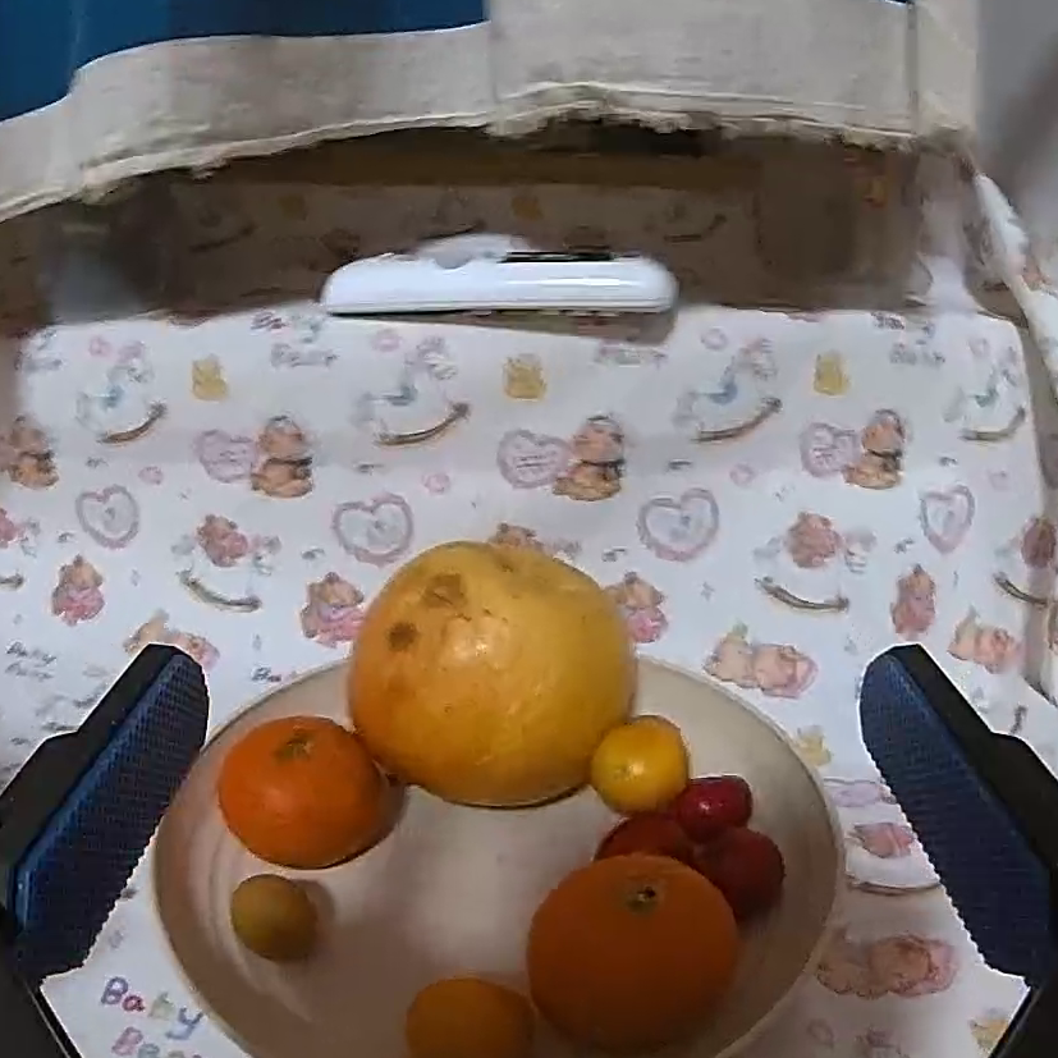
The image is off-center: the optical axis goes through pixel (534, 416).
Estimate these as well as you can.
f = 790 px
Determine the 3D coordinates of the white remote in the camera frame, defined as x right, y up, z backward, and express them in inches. -0.5, 2.0, -11.8
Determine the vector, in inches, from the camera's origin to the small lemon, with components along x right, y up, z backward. 1.2, -3.8, -8.0
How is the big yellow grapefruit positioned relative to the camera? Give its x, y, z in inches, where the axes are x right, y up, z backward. -0.5, -2.7, -8.1
